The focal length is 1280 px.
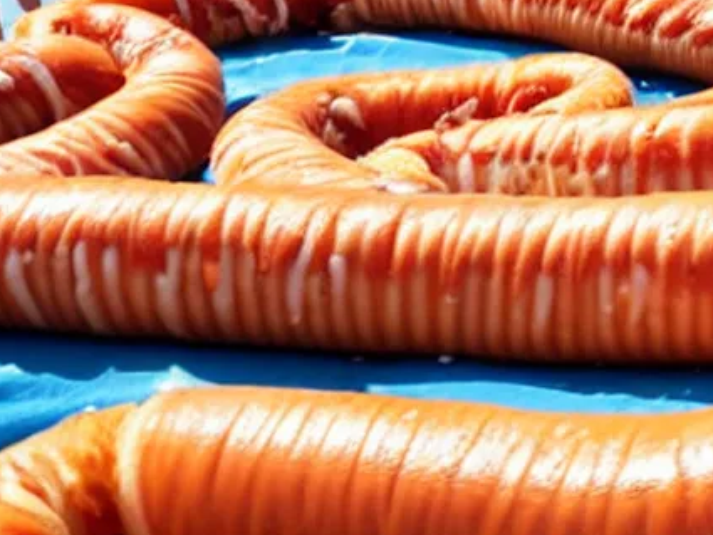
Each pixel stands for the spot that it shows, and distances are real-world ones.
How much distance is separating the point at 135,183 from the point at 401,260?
0.67 meters

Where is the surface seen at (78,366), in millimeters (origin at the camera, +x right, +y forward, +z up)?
(-542, 2501, -192)

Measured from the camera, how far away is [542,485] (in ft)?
5.54

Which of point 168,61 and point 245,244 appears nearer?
point 245,244

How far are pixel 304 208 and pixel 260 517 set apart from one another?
757 millimetres

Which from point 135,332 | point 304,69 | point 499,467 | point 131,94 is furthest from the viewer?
point 304,69

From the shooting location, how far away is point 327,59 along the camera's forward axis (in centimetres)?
426

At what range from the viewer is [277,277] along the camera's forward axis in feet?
7.76

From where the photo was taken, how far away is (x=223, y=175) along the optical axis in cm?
305

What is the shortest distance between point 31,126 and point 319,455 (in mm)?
2018

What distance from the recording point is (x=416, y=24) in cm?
457

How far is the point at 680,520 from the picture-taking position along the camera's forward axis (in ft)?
5.30

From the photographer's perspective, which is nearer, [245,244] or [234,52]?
[245,244]

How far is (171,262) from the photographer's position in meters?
2.44

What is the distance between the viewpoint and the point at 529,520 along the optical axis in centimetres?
167

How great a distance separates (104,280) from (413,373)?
65 centimetres

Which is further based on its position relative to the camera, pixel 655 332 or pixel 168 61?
pixel 168 61

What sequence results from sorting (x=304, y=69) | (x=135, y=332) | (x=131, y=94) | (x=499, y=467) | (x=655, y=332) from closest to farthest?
(x=499, y=467) < (x=655, y=332) < (x=135, y=332) < (x=131, y=94) < (x=304, y=69)

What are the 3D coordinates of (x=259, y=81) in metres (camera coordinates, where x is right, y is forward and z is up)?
(-0.31, 4.09, 0.60)

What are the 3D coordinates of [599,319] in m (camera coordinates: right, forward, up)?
(0.42, 2.19, -0.09)

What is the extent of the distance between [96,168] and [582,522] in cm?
173

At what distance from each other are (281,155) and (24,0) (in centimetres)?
579

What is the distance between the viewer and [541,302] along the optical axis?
2212 mm
